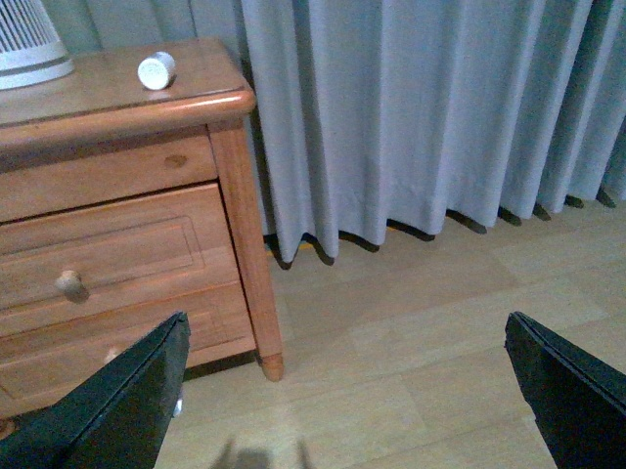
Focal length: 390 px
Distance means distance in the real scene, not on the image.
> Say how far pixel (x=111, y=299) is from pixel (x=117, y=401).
468 mm
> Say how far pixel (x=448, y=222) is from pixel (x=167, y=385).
1056 mm
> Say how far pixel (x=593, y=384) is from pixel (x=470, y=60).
829 mm
